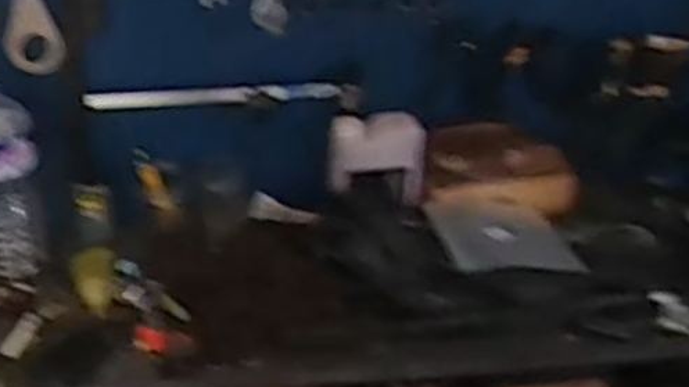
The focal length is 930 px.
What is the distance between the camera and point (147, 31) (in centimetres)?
132.5

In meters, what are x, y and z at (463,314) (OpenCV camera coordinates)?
(0.151, 0.159, 1.280)

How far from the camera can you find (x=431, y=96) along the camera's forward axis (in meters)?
1.492

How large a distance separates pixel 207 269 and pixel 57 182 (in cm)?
26.9

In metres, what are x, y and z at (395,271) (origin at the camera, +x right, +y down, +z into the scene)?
(0.066, 0.107, 1.317)

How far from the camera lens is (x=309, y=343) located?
119.1 centimetres

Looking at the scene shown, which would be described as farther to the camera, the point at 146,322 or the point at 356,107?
the point at 356,107

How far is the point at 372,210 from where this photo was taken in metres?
1.382

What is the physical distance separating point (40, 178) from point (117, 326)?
314mm

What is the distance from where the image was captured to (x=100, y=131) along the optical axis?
1370 millimetres

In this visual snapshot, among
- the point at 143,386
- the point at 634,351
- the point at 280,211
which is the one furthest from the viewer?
the point at 280,211

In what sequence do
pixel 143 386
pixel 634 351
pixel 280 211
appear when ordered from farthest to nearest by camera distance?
pixel 280 211 → pixel 634 351 → pixel 143 386

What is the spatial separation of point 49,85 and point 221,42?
26.5 cm

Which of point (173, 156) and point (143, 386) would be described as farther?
point (173, 156)

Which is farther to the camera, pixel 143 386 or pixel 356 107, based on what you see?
pixel 356 107

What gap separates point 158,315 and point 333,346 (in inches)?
9.53

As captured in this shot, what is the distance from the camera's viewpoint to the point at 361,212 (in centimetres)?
137.2

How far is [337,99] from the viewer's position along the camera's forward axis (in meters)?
1.427

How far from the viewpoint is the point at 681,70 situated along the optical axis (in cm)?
137.7

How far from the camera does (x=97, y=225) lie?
142.0 centimetres

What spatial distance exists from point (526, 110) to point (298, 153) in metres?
0.351

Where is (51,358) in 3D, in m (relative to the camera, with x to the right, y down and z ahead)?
(-0.371, 0.212, 1.142)

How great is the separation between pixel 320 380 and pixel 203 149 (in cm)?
40.2
